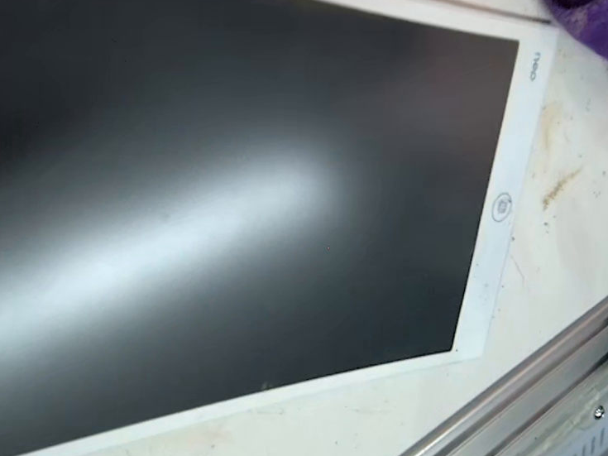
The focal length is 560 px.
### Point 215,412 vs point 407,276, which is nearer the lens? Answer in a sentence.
Point 215,412 is in front.

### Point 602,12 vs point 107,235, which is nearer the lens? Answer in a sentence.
Point 107,235 is in front.

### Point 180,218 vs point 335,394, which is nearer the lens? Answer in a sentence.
Point 180,218 is in front.

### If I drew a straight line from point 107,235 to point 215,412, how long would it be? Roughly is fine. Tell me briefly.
Somewhere around 8 cm.

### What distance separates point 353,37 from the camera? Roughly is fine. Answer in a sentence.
Point 353,37 sits about 19 cm away.

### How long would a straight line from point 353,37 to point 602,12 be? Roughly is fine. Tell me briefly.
About 11 cm, straight-line.

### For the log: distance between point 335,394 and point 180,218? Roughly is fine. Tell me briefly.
About 11 cm, straight-line.

